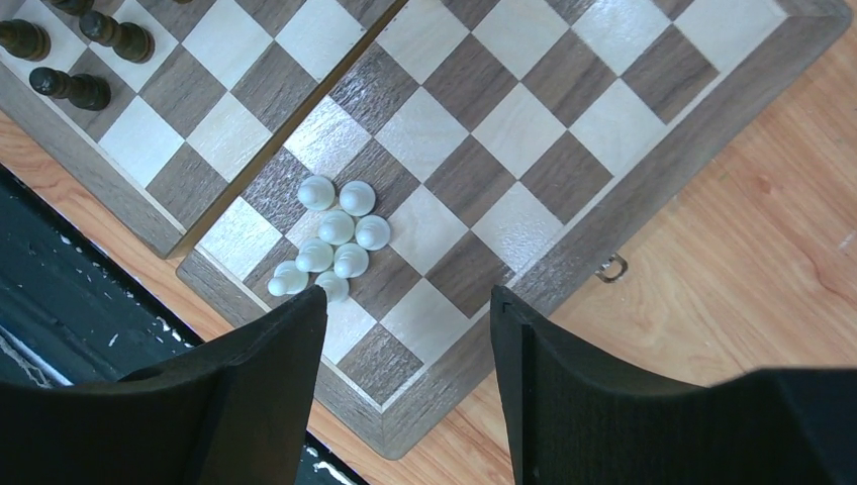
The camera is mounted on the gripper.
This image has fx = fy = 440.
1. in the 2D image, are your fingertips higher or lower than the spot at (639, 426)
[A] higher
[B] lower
A
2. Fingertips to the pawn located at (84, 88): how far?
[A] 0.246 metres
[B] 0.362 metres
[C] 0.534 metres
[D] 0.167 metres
D
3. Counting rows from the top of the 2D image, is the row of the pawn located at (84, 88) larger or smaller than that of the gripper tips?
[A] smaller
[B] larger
A
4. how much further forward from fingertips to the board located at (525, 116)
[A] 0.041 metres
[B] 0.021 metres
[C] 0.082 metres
C
